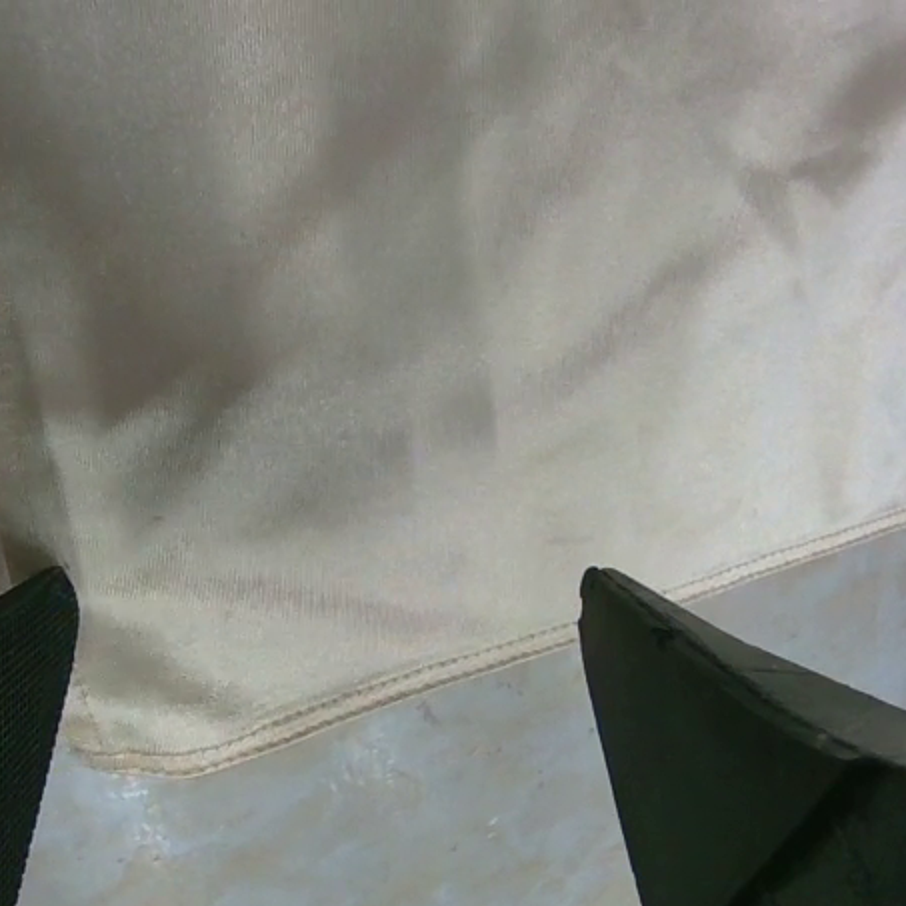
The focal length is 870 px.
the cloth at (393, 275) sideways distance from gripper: Right by 1.1 centimeters.
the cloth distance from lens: 15.0 centimeters.
